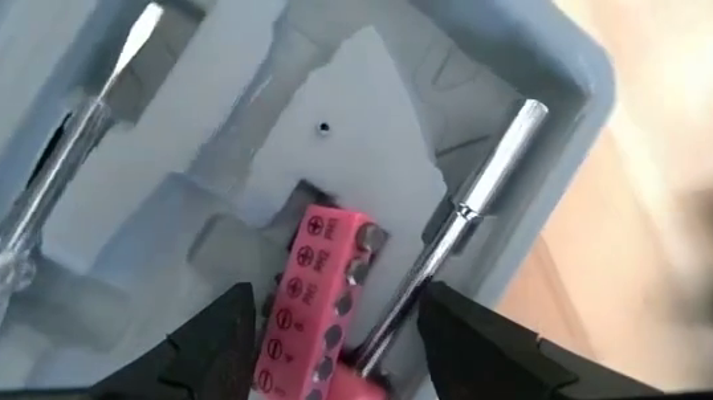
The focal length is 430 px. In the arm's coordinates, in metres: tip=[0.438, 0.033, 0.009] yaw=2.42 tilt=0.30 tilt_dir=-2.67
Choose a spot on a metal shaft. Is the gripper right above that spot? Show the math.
Metal shaft: pixel (472, 198)
Going straight down, the gripper lands at: (344, 312)
Gap right in the picture ≈ 0.034 m
Gap up in the picture ≈ 0.030 m
Picture right, in the arm's axes = (cos(yaw), sin(yaw)) = (cos(2.42), sin(2.42)) = (-0.751, 0.661)
Picture up, in the arm's axes = (-sin(yaw), cos(yaw)) = (-0.661, -0.751)
Move = gap right × picture right + gap up × picture up = 0.034 × (-0.751, 0.661) + 0.030 × (-0.661, -0.751) = (-0.045, 0.000) m
Goal = tip + move = (0.438, 0.033) + (-0.045, 0.000) = (0.393, 0.033) m
Distance to move = √((-0.045)² + 0.000²) = 0.045 m
Lined up (within 0.02 m)? 0.045 ≥ 0.02, so no
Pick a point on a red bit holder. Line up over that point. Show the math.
Red bit holder: pixel (339, 237)
Going straight down, the gripper lands at: (344, 312)
Gap right in the picture ≈ -0.002 m
Gap up in the picture ≈ 0.019 m
Picture right, in the arm's axes = (cos(yaw), sin(yaw)) = (cos(2.42), sin(2.42)) = (-0.751, 0.661)
Picture up, in the arm's axes = (-sin(yaw), cos(yaw)) = (-0.661, -0.751)
Move = gap right × picture right + gap up × picture up = -0.002 × (-0.751, 0.661) + 0.019 × (-0.661, -0.751) = (-0.011, -0.016) m
Goal = tip + move = (0.438, 0.033) + (-0.011, -0.016) = (0.427, 0.017) m
Distance to move = √((-0.011)² + (-0.016)²) = 0.019 m
Lined up already (within 0.02 m)? 0.019 < 0.02, so yes
